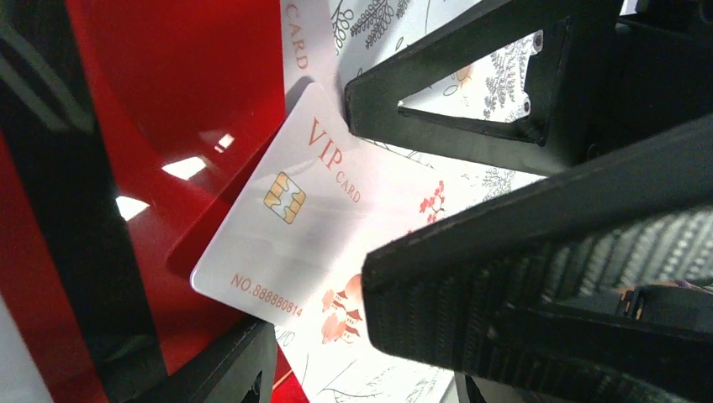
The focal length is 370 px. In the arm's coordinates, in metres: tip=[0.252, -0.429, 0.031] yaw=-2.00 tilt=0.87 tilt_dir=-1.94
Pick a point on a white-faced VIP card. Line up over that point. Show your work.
White-faced VIP card: pixel (310, 218)
Spot straight below the gripper: (308, 298)
Error right in the picture ≈ 0.003 m
Error up in the picture ≈ 0.025 m
Picture right, in the arm's axes = (cos(yaw), sin(yaw)) = (cos(-2.00), sin(-2.00)) = (-0.416, -0.909)
Picture up, in the arm's axes = (-sin(yaw), cos(yaw)) = (0.909, -0.416)
Move = error right × picture right + error up × picture up = 0.003 × (-0.416, -0.909) + 0.025 × (0.909, -0.416) = (0.021, -0.013) m
Target = tip + move = (0.252, -0.429) + (0.021, -0.013) = (0.273, -0.442) m
Length of the move = √(0.021² + (-0.013)²) = 0.025 m
Lined up to begin with (within 0.02 m)? 0.025 ≥ 0.02, so no
